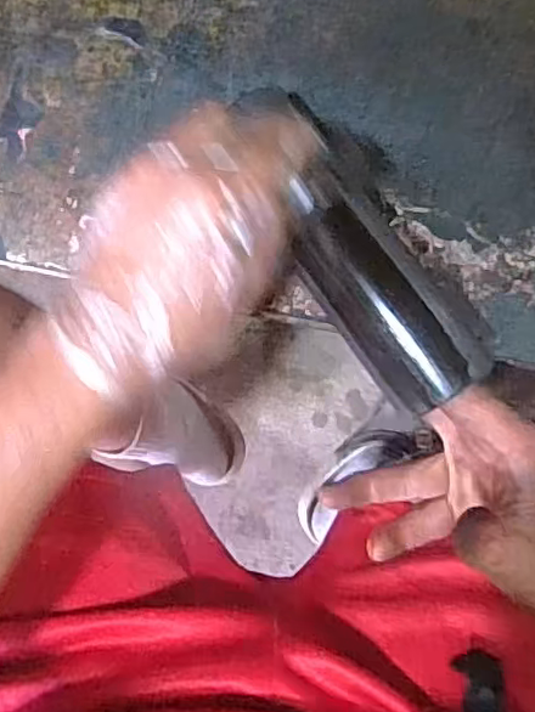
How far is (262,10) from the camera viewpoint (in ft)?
1.257

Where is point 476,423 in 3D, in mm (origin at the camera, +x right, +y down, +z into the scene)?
(93, 27, 329)

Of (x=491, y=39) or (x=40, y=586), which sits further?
(x=40, y=586)

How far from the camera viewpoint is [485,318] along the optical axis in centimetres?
40.0

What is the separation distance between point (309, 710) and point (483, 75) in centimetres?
37.5

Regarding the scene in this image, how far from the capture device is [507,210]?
39.9cm

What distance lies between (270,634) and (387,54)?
0.351 metres

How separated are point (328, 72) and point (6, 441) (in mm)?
272

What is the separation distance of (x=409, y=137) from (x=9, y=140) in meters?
0.236

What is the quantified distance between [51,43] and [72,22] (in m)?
0.018

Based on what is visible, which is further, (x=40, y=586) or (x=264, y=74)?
(x=40, y=586)

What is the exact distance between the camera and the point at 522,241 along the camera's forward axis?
40.0cm

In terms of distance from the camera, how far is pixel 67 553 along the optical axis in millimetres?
469

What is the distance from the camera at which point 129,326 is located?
27.4cm

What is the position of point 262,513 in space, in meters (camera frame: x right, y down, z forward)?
(-0.011, 0.199, 0.950)

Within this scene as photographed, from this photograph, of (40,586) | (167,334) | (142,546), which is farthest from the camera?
(142,546)

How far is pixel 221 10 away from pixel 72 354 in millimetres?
238

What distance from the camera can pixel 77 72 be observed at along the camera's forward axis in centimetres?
37.6

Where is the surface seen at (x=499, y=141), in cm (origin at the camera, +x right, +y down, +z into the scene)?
(13.5, -12.7, 39.7)

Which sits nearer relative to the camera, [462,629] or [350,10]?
[350,10]

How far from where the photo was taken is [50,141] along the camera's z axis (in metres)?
0.377

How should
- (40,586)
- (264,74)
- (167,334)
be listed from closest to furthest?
(167,334)
(264,74)
(40,586)

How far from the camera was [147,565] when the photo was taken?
495 millimetres
